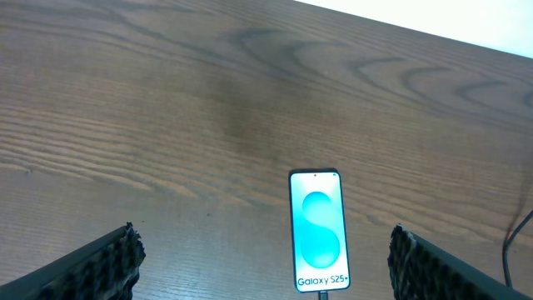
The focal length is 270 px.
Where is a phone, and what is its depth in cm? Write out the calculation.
Location: (315, 188)
Edge pixels: (292, 231), (344, 227)
Apparent size = sqrt((344 - 292)^2 + (231 - 227)^2) = 52 px
True size ≈ 7.3 cm
Distance from the camera = focal length * true size / apparent size = 270 * 7.3 / 52 = 37.9 cm
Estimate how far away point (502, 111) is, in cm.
47.0
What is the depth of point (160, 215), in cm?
35.1
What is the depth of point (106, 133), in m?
0.364
